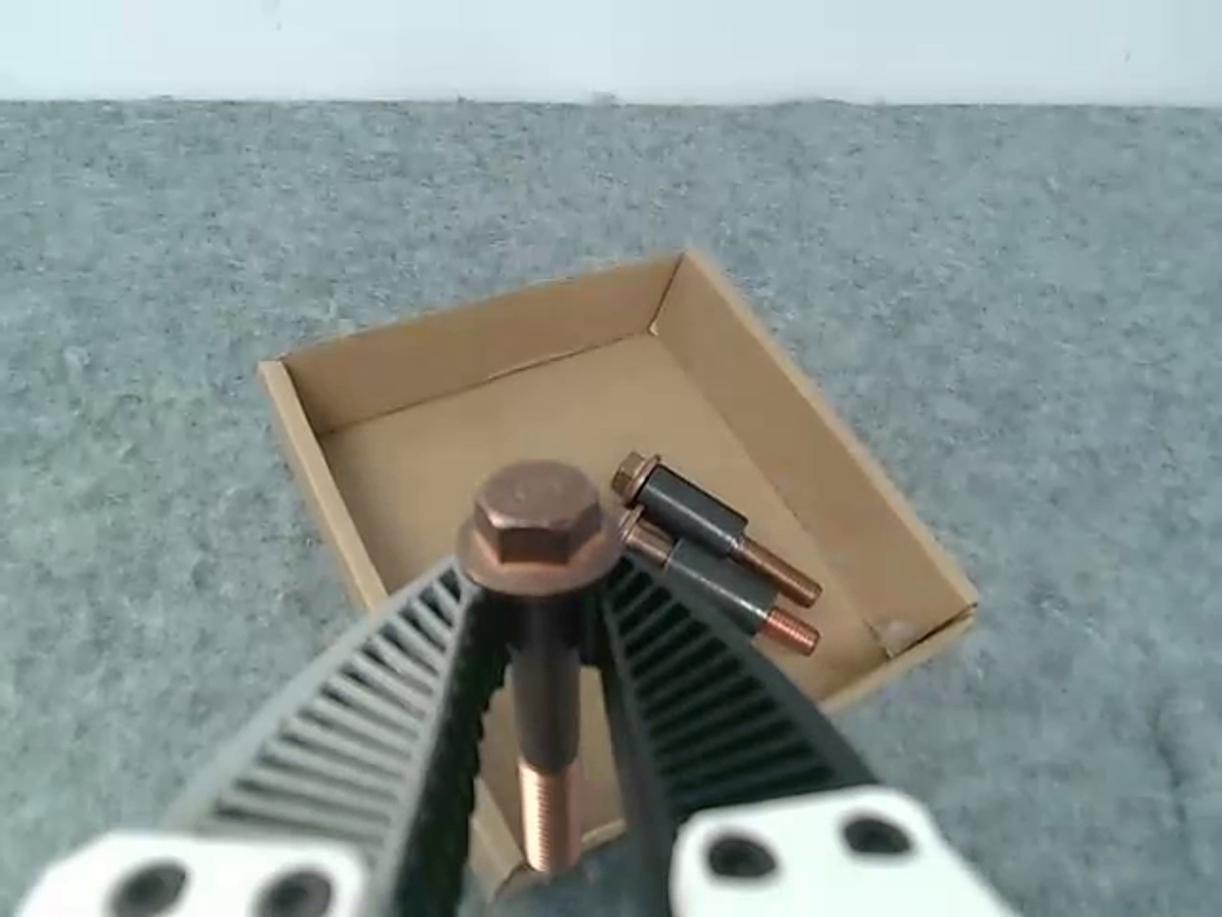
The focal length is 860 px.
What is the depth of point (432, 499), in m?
0.278
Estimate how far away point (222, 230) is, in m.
0.338
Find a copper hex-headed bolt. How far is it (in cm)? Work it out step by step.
Location: (676, 505)
Endpoints: (621, 465), (813, 601)
Size in pixels = sqrt((813 - 621)^2 + (601 - 465)^2) = 235 px
Real size ≈ 7.5 cm
Distance from the camera = focal length * real size / size in pixels = 860 * 7.5 / 235 = 27.4 cm
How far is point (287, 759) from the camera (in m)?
0.087
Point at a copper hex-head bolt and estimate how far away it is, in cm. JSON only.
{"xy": [537, 539], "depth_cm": 10.5}
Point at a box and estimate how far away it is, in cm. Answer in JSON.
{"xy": [646, 358], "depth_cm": 33.8}
